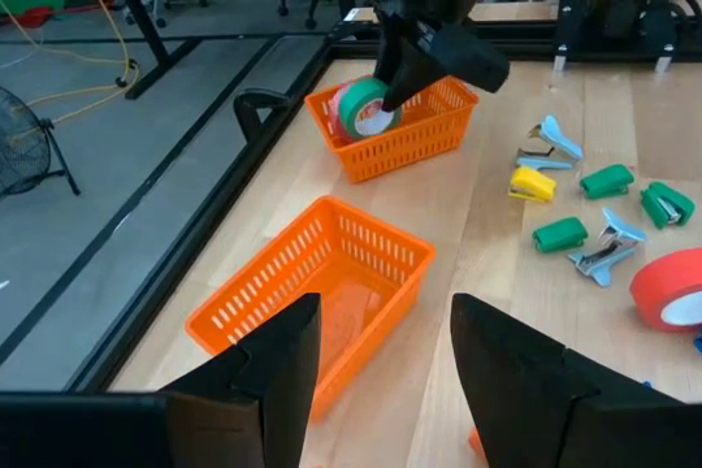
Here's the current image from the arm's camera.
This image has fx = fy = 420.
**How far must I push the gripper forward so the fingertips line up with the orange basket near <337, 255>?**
0.254 m.

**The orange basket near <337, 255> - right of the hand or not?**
No.

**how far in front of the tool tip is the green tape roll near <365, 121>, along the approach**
0.337 m.

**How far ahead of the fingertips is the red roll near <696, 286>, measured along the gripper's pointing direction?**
0.124 m.

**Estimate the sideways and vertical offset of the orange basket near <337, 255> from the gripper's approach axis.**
Left: 0.019 m and down: 0.088 m.

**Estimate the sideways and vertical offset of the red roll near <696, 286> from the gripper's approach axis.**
Right: 0.195 m and down: 0.055 m.

